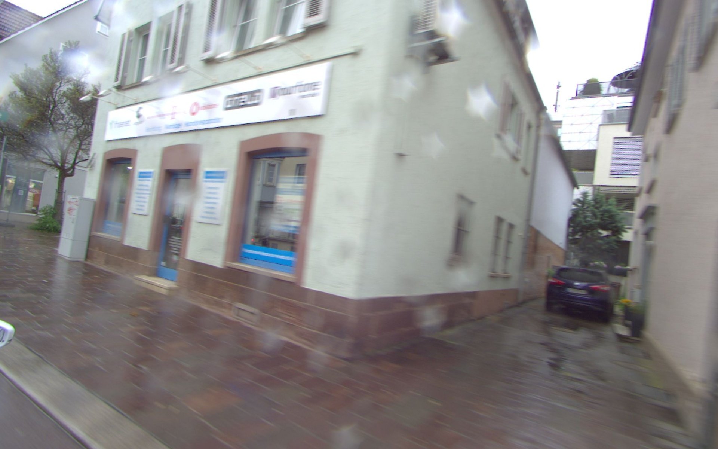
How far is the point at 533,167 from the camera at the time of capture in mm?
11879

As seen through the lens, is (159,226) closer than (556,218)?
Yes

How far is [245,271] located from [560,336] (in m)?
6.63

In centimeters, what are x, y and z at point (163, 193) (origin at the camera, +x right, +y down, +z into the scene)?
(-391, -78, 730)

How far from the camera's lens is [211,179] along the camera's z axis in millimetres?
6367

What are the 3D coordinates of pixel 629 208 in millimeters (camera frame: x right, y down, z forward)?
(17211, -1612, 23662)

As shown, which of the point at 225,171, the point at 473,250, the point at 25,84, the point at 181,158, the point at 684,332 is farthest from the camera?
the point at 25,84

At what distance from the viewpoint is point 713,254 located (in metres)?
3.90

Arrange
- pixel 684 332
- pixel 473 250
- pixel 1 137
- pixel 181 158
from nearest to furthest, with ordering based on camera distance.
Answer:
pixel 684 332 → pixel 181 158 → pixel 473 250 → pixel 1 137

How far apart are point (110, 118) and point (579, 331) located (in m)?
12.3

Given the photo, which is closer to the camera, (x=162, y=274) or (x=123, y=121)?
(x=162, y=274)

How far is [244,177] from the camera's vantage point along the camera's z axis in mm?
5887

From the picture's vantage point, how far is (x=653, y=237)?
8.42 metres

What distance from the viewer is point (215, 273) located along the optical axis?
6.02 metres

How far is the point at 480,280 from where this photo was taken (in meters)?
8.38

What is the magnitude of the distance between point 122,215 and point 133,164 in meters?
2.15

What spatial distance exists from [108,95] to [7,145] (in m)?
10.1

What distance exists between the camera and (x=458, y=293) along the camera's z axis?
23.8 ft

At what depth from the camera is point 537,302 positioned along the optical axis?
13649 millimetres

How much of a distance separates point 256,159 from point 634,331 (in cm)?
866

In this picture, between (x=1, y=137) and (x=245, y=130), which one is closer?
(x=245, y=130)

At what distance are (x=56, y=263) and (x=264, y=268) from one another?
6.09 meters

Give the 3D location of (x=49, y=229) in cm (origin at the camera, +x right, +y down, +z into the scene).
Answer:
(-1298, -20, 1540)
